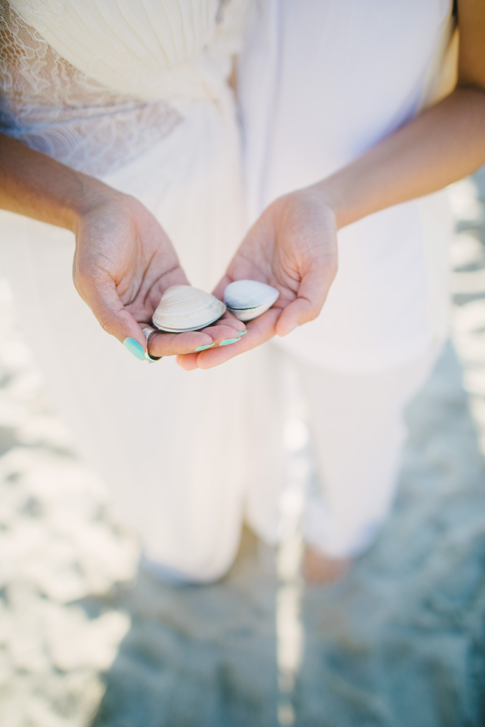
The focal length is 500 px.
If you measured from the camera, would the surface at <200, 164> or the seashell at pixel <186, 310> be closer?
seashell at pixel <186, 310>
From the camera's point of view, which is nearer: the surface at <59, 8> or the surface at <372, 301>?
surface at <59, 8>
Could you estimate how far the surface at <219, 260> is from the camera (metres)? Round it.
0.62
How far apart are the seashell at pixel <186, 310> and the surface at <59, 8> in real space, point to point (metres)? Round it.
0.27
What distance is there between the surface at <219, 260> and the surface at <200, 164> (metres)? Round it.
0.12
